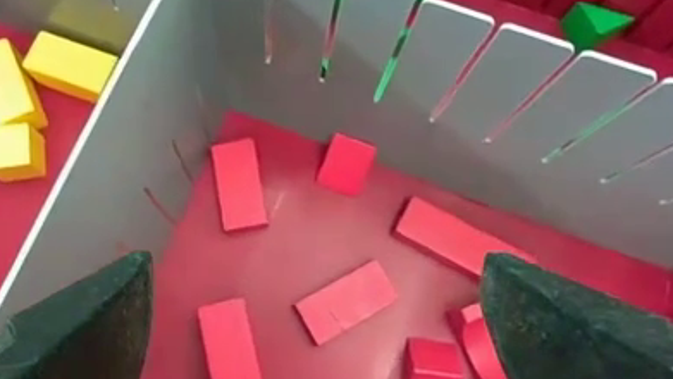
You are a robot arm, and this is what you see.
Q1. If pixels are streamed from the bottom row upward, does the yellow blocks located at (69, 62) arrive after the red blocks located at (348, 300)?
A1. yes

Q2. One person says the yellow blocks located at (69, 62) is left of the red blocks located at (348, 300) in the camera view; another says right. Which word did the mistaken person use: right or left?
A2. right

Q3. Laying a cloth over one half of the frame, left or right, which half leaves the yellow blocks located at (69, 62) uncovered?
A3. right

